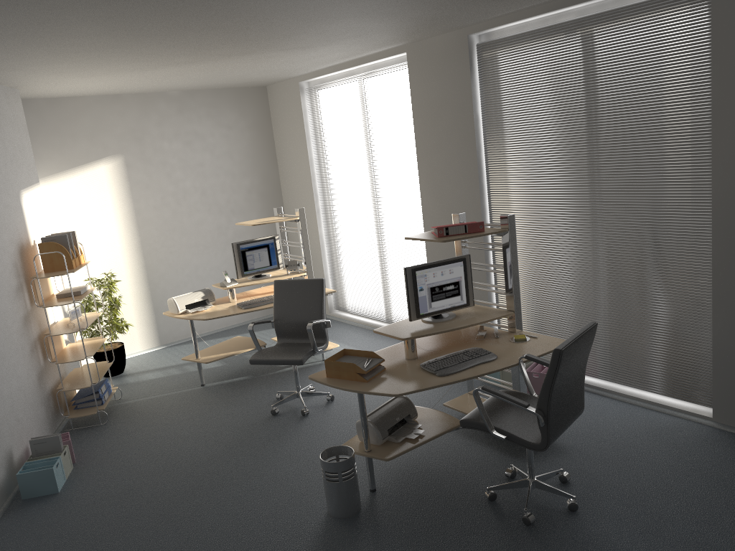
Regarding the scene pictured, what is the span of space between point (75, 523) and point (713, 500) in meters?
3.85

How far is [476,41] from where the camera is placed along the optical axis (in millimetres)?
5415

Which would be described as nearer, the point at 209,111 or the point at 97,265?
the point at 97,265

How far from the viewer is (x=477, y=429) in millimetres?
3614

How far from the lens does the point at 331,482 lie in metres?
3.74

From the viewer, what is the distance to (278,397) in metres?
5.67

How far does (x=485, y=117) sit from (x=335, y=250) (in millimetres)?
2975

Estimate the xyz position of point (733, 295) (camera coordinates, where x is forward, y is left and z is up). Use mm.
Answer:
(4055, -2334, -126)

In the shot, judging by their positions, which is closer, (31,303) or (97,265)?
(31,303)

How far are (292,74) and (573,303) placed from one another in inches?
162

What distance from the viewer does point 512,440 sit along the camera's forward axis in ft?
11.4

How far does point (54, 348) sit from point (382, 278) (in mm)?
3405

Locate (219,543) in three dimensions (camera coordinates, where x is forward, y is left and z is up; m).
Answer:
(3.68, 0.86, -1.55)

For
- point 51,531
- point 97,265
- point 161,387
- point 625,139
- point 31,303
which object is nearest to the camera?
point 51,531

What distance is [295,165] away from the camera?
26.5ft

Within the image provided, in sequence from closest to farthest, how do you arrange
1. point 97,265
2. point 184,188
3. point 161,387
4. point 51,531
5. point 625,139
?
point 51,531 < point 625,139 < point 161,387 < point 97,265 < point 184,188

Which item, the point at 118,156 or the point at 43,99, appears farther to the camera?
the point at 118,156

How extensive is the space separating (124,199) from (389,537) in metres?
5.30

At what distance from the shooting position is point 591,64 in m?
4.58

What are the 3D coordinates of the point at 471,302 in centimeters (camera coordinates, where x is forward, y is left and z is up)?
(451, -73, -19)

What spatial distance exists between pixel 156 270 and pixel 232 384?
217 centimetres

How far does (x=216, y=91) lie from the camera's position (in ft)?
25.7

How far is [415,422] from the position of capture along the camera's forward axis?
13.9 ft
